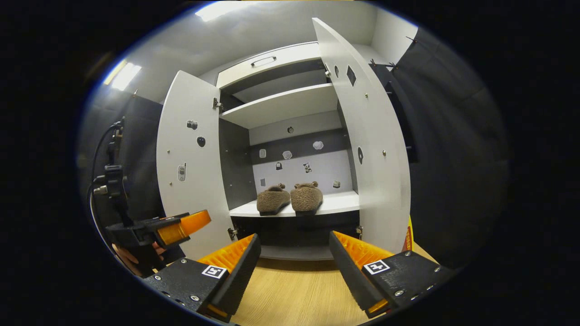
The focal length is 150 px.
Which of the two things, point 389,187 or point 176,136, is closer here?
point 389,187

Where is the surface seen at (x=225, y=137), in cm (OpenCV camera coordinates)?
(-28.8, -14.7, 58.4)

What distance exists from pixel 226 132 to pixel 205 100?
195 millimetres

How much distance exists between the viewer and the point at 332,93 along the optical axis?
1.652 feet

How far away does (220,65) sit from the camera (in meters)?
1.612

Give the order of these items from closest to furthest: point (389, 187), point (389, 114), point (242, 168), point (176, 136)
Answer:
point (389, 114) < point (389, 187) < point (176, 136) < point (242, 168)

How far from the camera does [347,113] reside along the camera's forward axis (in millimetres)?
347

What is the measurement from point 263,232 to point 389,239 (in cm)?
67.4

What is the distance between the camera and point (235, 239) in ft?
1.679

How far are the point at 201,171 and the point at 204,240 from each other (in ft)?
0.887

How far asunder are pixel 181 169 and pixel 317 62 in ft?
2.208

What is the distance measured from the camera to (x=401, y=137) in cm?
12.9

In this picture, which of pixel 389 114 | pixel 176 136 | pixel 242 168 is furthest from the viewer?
pixel 242 168

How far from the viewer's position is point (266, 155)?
79.7 cm

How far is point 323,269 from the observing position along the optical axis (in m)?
0.433

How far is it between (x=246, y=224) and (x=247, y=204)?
113 millimetres

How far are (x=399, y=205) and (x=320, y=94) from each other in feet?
1.739

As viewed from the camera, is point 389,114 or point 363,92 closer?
point 389,114

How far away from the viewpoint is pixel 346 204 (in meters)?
0.425

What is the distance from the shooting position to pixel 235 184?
0.611 metres

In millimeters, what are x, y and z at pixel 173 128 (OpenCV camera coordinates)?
(-353, -131, 315)

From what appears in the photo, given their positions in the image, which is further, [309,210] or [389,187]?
[309,210]

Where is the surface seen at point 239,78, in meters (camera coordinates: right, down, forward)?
(-0.228, -0.446, 0.500)
